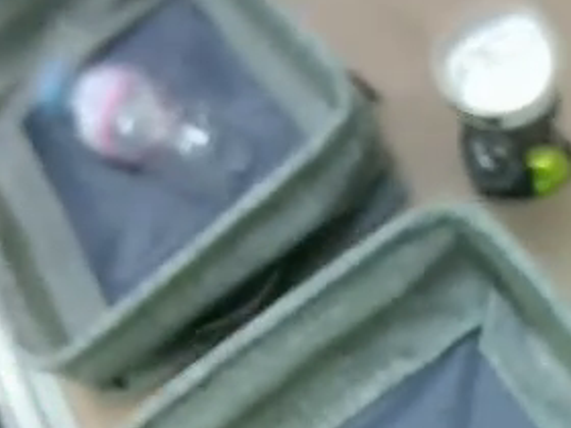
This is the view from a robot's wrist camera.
* **depth at the spot at pixel [302, 347]:** 33.9 centimetres
* **spatial distance the spot at pixel [388, 15] to the spot at pixel [29, 33]:** 26.6 centimetres
* **the spot at pixel [388, 15] depth value:** 49.8 centimetres
* **Euclidean distance the spot at pixel [82, 143] to the spot at pixel [76, 345]:** 21.2 centimetres
* **3D dist the spot at pixel [488, 180] to the spot at pixel [302, 347]:** 14.2 centimetres
* **the spot at pixel [29, 33] z distance from camera:** 53.6 centimetres
* **the spot at pixel [488, 180] distance from viewpoint:** 39.5 centimetres
* **sensor-to-spot at pixel [82, 143] distance:** 52.6 centimetres
